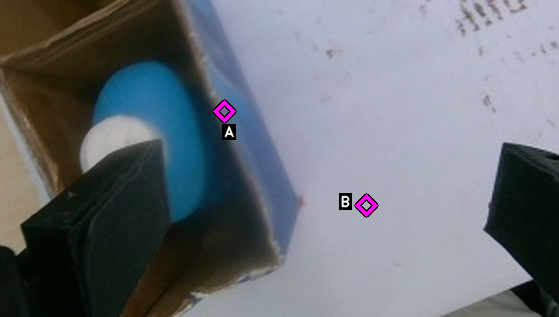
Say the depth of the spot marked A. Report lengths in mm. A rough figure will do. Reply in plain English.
The camera sees the spot marked A at a depth of 181 millimeters.
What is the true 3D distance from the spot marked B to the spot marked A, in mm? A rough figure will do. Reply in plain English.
Measured in 3D, the distance from the spot marked B to the spot marked A is 203 millimeters.
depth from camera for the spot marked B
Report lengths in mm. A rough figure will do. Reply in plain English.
Relative to the camera, the spot marked B sits at a depth of 343 millimeters.
